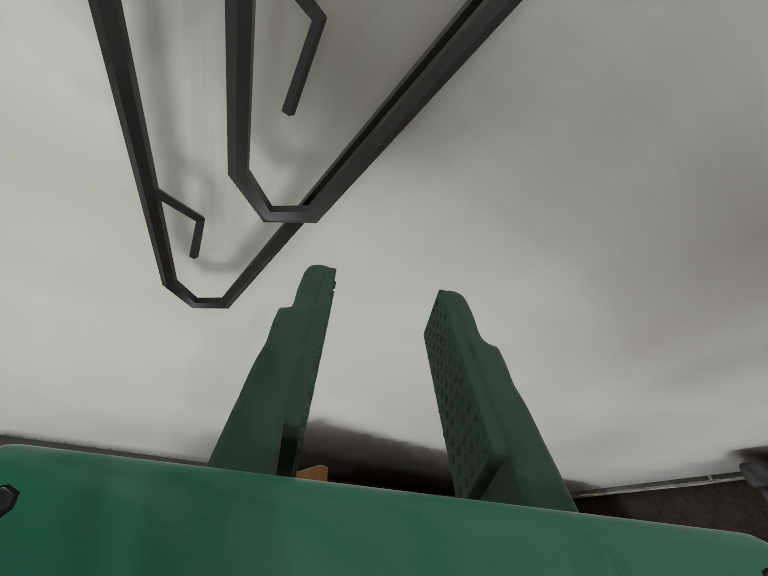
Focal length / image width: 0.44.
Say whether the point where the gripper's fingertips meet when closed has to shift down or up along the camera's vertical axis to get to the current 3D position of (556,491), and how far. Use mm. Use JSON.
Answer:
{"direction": "down", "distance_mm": 38}

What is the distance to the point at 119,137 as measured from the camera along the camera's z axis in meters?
0.209

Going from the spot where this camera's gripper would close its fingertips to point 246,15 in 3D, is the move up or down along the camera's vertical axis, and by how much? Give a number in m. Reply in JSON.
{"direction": "up", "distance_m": 0.089}

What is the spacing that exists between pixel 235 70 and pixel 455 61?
79mm

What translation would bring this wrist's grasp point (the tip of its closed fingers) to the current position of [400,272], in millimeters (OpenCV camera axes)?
(15, -14, 161)

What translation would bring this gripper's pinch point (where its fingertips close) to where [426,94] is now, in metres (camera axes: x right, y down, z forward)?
(0.017, -0.074, -0.013)

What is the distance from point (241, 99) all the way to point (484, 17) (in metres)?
0.091

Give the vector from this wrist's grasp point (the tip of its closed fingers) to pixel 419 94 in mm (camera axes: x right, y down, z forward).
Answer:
(14, -74, -12)

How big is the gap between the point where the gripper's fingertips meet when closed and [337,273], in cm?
16.7

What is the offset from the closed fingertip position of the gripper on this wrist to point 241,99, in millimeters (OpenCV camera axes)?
(-54, -73, -11)

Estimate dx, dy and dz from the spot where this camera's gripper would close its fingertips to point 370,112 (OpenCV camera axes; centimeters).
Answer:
(-0.7, -9.9, 5.1)

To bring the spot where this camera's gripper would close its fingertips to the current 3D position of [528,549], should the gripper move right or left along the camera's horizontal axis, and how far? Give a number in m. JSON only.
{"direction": "right", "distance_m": 0.019}

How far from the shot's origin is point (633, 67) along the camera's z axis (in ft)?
0.590

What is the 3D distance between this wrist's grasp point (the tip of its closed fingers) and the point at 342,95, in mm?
115

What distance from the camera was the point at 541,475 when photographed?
2.68 inches

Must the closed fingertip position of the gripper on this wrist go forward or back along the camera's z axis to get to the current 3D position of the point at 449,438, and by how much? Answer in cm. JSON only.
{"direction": "back", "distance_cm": 5.3}

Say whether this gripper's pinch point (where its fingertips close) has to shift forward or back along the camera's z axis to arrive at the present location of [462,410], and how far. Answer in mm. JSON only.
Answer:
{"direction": "back", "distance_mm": 56}

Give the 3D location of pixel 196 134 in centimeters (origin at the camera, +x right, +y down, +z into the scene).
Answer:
(-11.0, -9.0, 20.7)

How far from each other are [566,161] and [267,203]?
0.183m

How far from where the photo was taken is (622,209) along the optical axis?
0.253m
